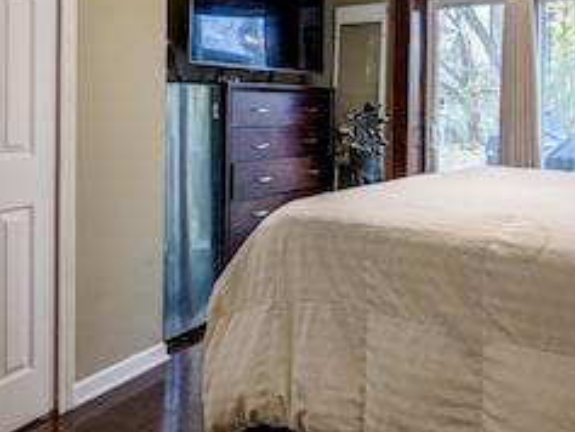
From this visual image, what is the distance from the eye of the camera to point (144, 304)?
10.7 ft

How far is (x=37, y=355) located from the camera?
2.87 metres

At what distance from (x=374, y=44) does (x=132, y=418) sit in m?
2.98

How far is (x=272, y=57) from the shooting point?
14.0 feet

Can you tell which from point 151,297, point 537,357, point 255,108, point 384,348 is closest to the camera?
point 537,357

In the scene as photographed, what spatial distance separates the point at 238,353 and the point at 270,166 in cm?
228

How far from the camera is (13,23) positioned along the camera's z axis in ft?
8.27

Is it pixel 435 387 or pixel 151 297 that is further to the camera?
pixel 151 297

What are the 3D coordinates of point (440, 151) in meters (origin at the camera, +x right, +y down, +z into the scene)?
(1.17, -0.48, 4.32)

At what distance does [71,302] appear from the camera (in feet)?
9.57

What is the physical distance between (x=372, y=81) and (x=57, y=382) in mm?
2813

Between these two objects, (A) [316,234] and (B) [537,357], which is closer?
(B) [537,357]

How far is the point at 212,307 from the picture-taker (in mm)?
2097

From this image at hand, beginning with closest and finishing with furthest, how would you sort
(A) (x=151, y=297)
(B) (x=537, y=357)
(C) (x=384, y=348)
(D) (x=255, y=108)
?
(B) (x=537, y=357), (C) (x=384, y=348), (A) (x=151, y=297), (D) (x=255, y=108)

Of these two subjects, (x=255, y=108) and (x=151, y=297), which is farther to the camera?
(x=255, y=108)

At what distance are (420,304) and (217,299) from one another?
762mm

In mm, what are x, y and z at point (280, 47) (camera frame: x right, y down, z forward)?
(-30, -1249, 4313)

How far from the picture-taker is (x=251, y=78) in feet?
14.7

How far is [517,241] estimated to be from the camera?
138cm

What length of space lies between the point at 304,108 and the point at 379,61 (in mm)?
721

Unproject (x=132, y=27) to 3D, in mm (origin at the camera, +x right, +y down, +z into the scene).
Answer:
(-685, -909, 2944)

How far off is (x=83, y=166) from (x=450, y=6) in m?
2.66

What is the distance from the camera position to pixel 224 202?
3.88 meters
